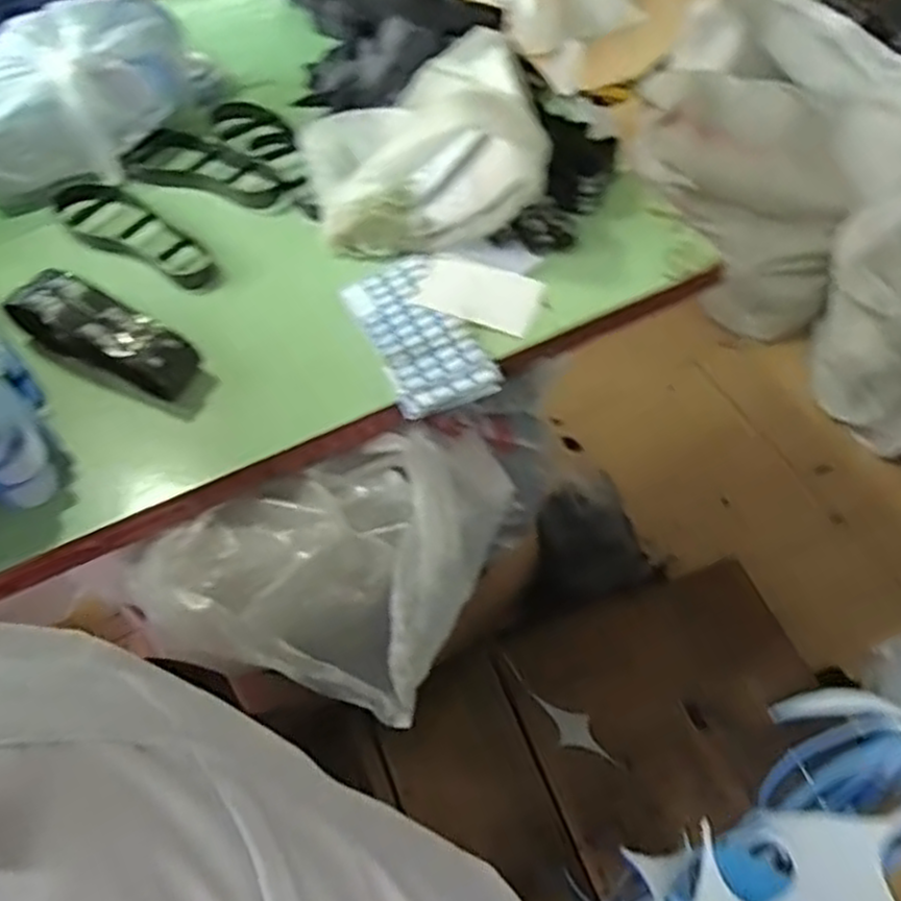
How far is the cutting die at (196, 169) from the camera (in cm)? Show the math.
Edge pixels: (130, 151), (291, 189)
Physical size ≈ 24.9 cm
Size in the image = √((291 − 130)² + (189 − 151)²) = 165 px
Focal length ≈ 800 px
Distance = focal length × physical size ÷ size in the image = 800 × 24.9 ÷ 165 = 120.7 cm
